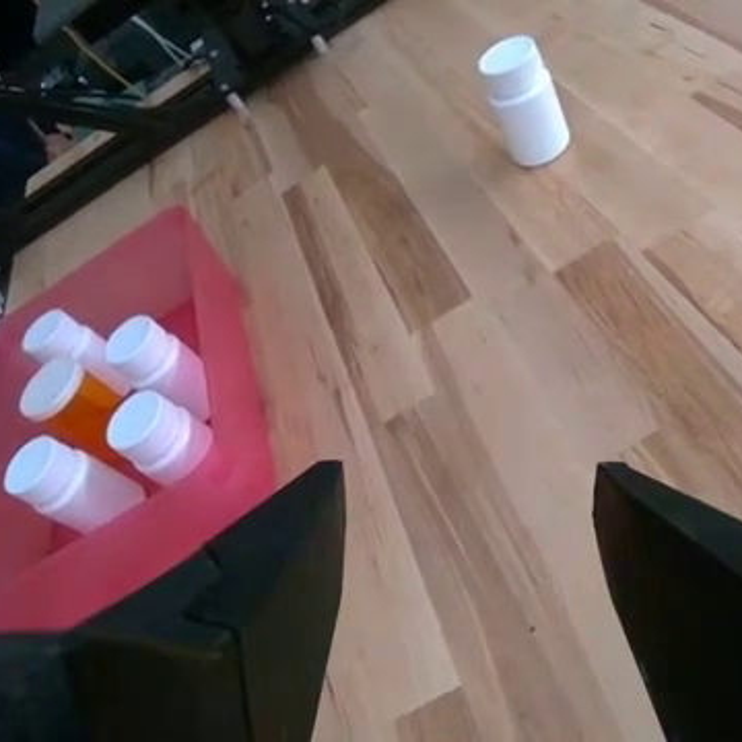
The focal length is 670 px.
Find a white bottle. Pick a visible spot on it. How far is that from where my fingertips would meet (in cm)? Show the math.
Where the fingertips would meet: at (476, 485), depth ≈ 10.9 cm
White bottle: at (77, 491), depth ≈ 37.3 cm
Forward = object depth − fingertip depth = 37.3 − 10.9 = 26.4 cm
Right of the fingertips ≈ -19.7 cm
Down from the fingertips ≈ 4.9 cm
Total distance = √(forward² + right² + down²) = √(26.4² + (-19.7)² + 4.9²) = 33.3 cm
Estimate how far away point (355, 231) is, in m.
0.49
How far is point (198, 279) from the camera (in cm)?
42.2
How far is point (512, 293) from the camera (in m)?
0.38
